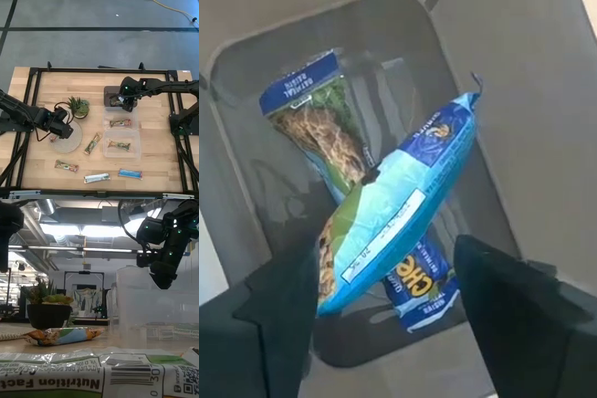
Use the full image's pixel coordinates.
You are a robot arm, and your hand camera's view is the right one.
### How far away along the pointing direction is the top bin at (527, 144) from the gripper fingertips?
0.065 m.

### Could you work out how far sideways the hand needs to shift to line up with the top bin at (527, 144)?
0.071 m right.

